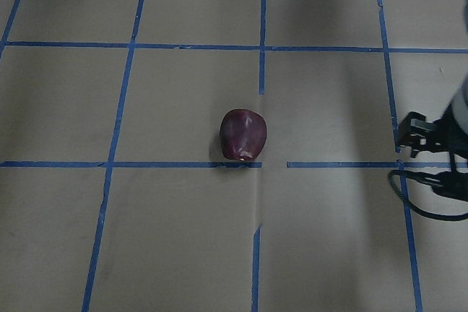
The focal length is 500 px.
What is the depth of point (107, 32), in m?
0.978
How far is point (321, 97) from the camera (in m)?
0.924
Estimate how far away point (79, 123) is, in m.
0.871
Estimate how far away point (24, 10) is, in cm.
99.0
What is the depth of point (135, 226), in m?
0.793
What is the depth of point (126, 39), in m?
0.966
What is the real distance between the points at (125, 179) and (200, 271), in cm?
20.0
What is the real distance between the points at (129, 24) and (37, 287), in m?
0.487
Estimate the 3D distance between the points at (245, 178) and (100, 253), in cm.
24.8
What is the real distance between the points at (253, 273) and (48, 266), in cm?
30.9
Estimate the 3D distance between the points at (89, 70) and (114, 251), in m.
0.343
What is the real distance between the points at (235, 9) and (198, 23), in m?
0.077
